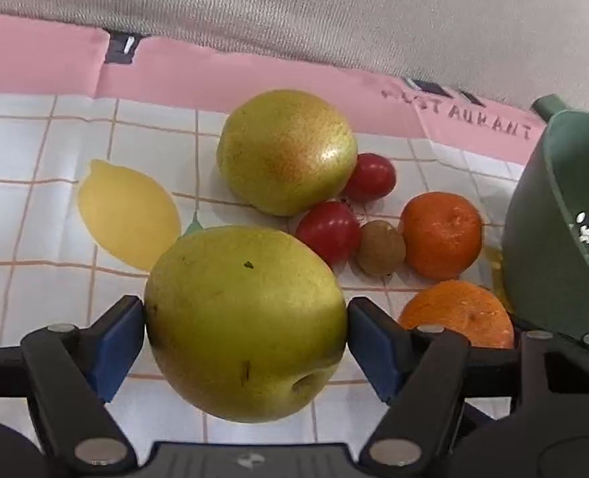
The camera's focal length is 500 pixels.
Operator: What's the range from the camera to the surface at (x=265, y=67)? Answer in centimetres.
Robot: That's 34.7 centimetres.
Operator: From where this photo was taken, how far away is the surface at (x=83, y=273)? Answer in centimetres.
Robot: Its depth is about 20.4 centimetres.
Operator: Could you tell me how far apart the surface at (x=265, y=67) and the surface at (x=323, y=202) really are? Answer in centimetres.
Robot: 15.2 centimetres or so.
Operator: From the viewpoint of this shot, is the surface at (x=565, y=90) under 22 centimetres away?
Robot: No.
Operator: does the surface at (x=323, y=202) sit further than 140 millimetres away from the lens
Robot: Yes.
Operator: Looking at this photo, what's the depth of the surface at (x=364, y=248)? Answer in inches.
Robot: Estimated at 9.8 inches.
